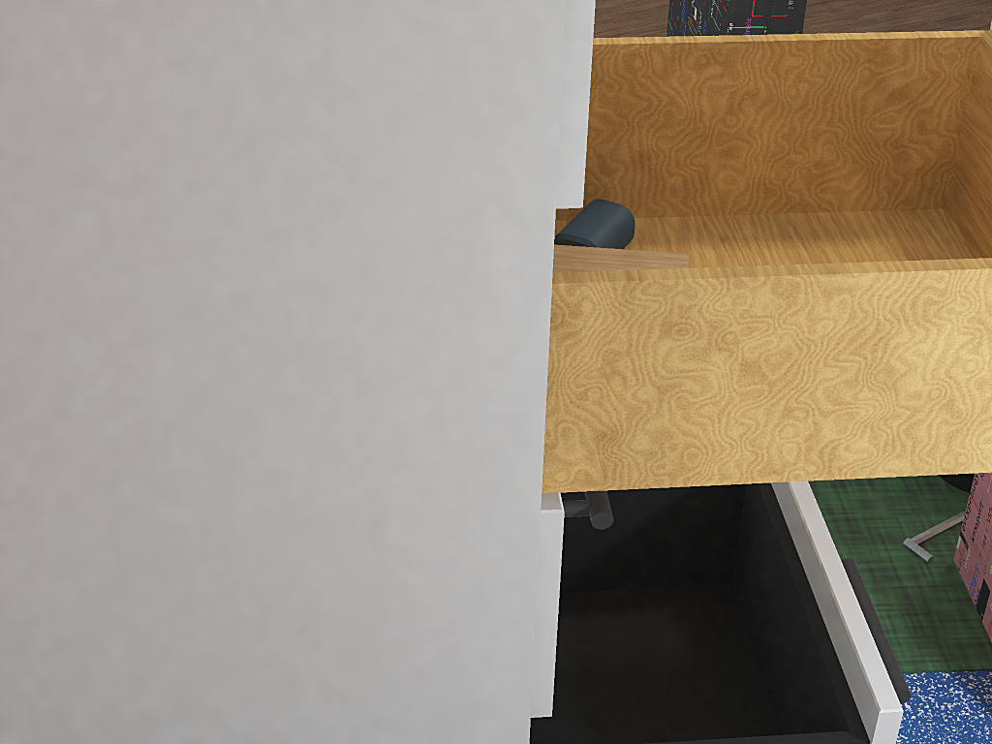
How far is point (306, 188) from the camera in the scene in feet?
1.815

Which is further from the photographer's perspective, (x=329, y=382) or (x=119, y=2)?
(x=329, y=382)

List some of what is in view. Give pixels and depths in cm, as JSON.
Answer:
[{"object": "hex key", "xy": [930, 534], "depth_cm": 106.0}]

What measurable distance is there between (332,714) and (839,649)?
273 mm

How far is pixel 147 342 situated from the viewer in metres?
0.583

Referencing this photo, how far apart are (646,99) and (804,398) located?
226 mm

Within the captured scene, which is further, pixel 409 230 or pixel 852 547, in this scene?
pixel 852 547

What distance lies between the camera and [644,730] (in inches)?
35.62

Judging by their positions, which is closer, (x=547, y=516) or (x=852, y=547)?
(x=547, y=516)

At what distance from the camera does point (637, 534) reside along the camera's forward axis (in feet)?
3.202

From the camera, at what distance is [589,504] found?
75.8 centimetres

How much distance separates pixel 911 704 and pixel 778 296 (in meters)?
0.421

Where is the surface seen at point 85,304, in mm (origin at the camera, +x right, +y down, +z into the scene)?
(-149, -24, 571)

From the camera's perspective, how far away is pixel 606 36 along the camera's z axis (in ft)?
11.983

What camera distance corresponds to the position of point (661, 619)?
980mm

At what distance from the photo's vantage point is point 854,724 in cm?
78.0

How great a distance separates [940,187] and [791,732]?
312 mm

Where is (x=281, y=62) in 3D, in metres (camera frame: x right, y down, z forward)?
(-0.071, -0.103, 0.525)
